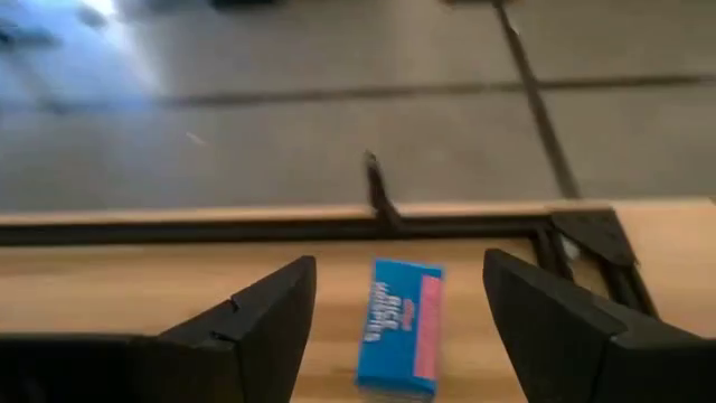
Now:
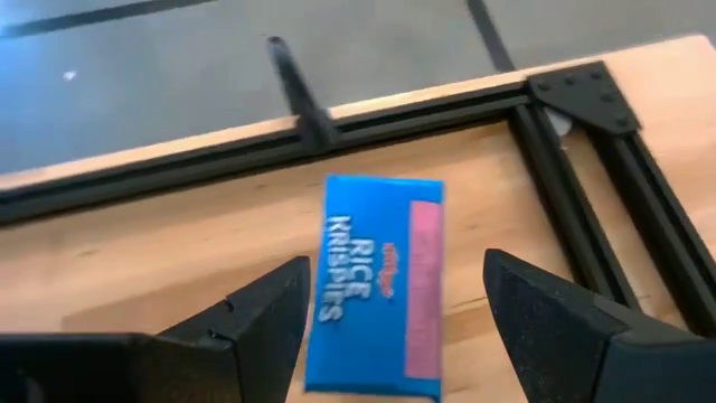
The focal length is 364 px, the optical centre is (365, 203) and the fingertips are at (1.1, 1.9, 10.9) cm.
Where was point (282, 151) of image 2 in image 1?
[358, 230]
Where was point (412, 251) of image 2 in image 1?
[422, 305]
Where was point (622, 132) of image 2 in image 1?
[622, 264]
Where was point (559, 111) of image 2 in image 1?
[571, 239]
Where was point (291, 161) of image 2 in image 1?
[363, 239]
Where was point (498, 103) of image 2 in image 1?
[524, 226]
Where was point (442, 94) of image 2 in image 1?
[485, 212]
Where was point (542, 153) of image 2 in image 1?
[551, 268]
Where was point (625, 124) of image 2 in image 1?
[625, 258]
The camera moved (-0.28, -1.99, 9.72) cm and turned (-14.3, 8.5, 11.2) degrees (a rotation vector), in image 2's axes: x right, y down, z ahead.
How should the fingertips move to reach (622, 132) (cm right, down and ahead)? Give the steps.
Same point in image 1: (622, 264)
Lens distortion: small
Without the rotation = (622, 264) rotated by (14.3, -8.5, -11.2) degrees = (547, 130)
Shift in x = 547 - 622 = -75 px
Pixels from centre = 547 - 365 = 182 px
Depth = (focal length * move right - pixels from centre * move ahead) / shift = (364 * (-0.28) - 182 * 9.72) / (-75) = (-101.92 - 1769.04) / (-75) = -1870.96 / (-75) = 24.9 cm
Right of the camera: about 17.8 cm
Down from the camera: about -4.9 cm
From the fingertips = (right, down, depth) - fingertips = (17.8, -4.9, 24.9) - (1.1, 1.9, 10.9) = (16.7, -6.8, 14.0) cm
Between the fingers? no
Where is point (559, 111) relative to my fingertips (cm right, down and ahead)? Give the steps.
Same point in image 1: (571, 239)
Lens distortion: small
Without the rotation = (571, 239) rotated by (14.3, -8.5, -11.2) degrees = (502, 115)
Shift in x = 502 - 559 = -57 px
Pixels from centre = 502 - 365 = 137 px
Depth = (focal length * move right - pixels from centre * move ahead) / shift = (364 * (-0.28) - 137 * 9.72) / (-57) = (-101.92 - 1331.64) / (-57) = -1433.56 / (-57) = 25.2 cm
Right of the camera: about 13.7 cm
Down from the camera: about -6.4 cm
From the fingertips = (right, down, depth) - fingertips = (13.7, -6.4, 25.2) - (1.1, 1.9, 10.9) = (12.6, -8.3, 14.3) cm
Between the fingers? no
